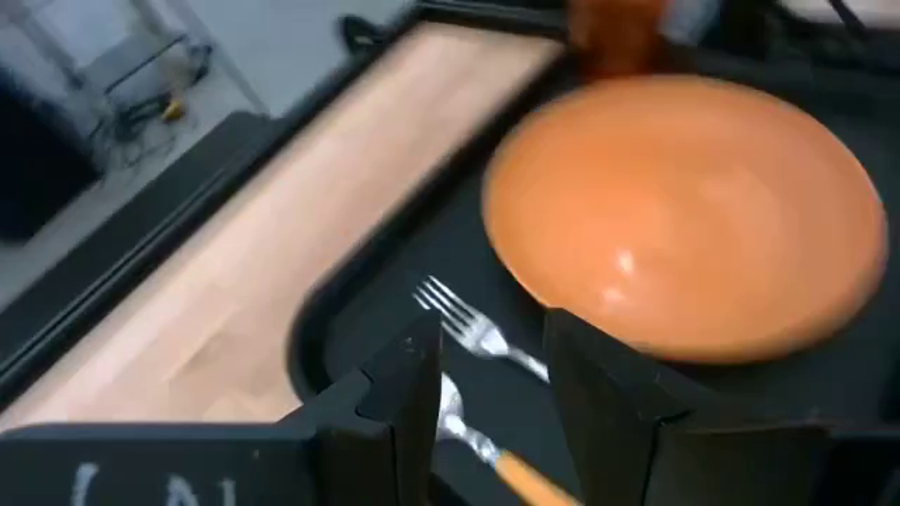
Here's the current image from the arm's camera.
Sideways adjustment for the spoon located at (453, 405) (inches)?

0.4 inches to the left

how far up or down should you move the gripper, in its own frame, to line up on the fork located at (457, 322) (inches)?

4.0 inches down

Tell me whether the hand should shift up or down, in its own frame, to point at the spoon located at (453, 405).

down

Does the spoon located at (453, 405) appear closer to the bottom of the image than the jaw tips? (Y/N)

Y

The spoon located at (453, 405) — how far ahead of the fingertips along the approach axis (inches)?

~5.9 inches

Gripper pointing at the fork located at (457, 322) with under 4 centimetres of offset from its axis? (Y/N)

N

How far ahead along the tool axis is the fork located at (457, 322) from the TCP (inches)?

~7.9 inches

